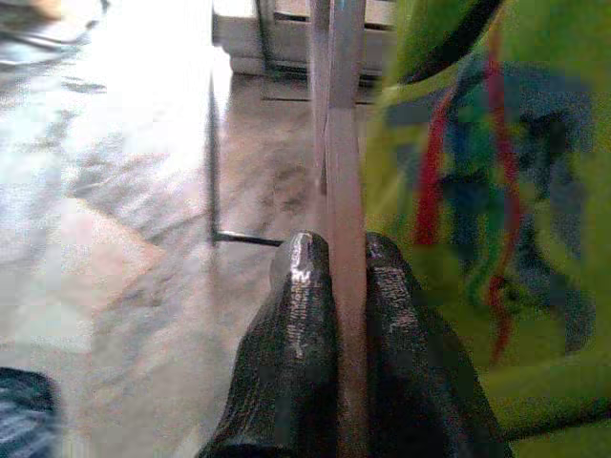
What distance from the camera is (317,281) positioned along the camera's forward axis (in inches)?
2.72

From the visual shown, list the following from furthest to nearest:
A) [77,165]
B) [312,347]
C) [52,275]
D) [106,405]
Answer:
[77,165], [52,275], [106,405], [312,347]

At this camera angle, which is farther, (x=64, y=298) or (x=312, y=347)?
(x=64, y=298)

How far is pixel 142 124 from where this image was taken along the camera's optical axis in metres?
1.129

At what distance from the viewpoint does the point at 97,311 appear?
74.7 cm

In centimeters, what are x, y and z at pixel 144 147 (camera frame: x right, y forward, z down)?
(-44.3, 106.0, -21.7)

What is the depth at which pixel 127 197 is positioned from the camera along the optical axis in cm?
93.1

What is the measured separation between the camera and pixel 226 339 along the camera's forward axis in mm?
724

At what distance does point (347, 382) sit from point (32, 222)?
3.345ft

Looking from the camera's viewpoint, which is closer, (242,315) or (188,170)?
(242,315)

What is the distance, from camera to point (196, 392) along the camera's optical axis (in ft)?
2.168

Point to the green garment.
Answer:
(449, 191)

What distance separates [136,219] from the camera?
890 millimetres

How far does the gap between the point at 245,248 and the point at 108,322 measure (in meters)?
0.304

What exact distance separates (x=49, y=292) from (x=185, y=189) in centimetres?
36.5

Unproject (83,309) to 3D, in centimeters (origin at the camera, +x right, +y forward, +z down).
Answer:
(-43.2, 74.9, 16.2)

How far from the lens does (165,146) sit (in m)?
1.070
